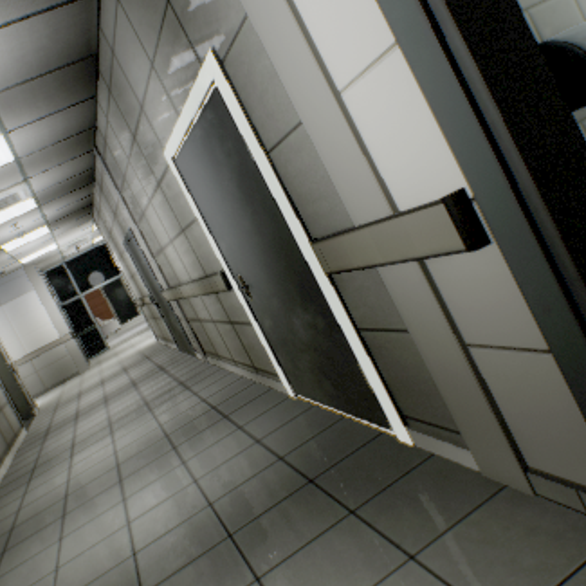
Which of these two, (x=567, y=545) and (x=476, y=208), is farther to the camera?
(x=567, y=545)

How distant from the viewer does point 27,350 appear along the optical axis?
590 inches

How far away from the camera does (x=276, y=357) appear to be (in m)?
4.56

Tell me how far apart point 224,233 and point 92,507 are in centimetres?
234

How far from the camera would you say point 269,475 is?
136 inches

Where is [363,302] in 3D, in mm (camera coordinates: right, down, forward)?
(313, 36, 2712)

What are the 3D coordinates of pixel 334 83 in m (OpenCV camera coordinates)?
(0.14, -0.74, 2.00)

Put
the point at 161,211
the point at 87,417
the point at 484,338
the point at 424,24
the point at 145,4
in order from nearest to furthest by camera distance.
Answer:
the point at 424,24, the point at 484,338, the point at 145,4, the point at 161,211, the point at 87,417

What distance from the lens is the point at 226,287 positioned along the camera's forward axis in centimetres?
470

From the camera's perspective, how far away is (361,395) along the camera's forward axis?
331 centimetres

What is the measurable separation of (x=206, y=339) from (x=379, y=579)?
17.3 ft

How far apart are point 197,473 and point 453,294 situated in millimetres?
2648

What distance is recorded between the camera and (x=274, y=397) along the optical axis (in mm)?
4866

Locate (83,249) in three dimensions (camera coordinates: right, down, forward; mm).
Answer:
(-6858, -1426, 18207)

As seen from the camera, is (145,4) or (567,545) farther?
(145,4)

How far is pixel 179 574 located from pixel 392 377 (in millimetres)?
1411

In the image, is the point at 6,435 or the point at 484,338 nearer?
the point at 484,338

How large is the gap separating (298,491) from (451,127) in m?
2.15

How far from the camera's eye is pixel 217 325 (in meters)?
6.14

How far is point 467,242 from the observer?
1757 mm

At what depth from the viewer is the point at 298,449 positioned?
3610 mm

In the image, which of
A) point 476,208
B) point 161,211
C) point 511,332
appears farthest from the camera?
point 161,211

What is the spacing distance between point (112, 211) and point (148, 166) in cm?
443
